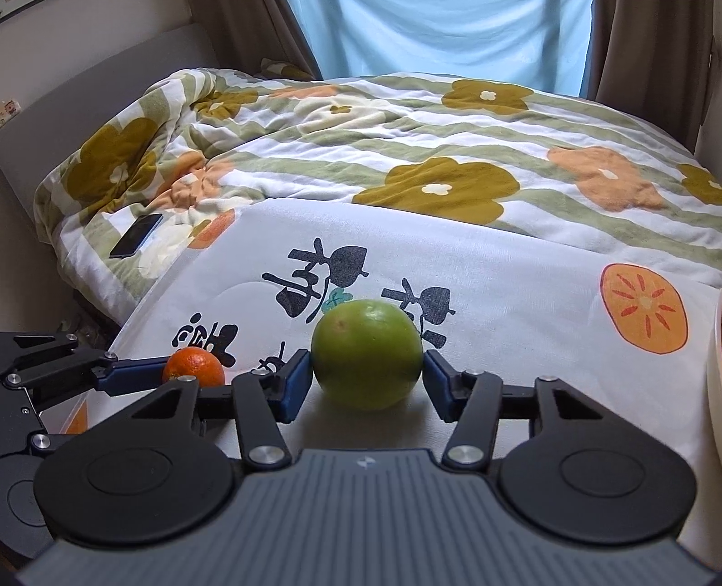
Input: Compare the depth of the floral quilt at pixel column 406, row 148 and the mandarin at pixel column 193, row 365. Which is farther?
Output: the floral quilt
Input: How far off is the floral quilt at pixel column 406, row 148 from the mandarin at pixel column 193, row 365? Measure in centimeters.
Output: approximately 69.1 cm
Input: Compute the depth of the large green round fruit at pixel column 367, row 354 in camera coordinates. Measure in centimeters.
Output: approximately 12.2 cm
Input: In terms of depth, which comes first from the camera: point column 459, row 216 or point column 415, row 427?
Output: point column 415, row 427
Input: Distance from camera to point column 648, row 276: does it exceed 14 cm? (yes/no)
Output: yes
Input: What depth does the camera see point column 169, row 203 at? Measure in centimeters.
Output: approximately 70.4 cm
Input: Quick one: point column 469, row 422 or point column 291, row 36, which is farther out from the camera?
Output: point column 291, row 36
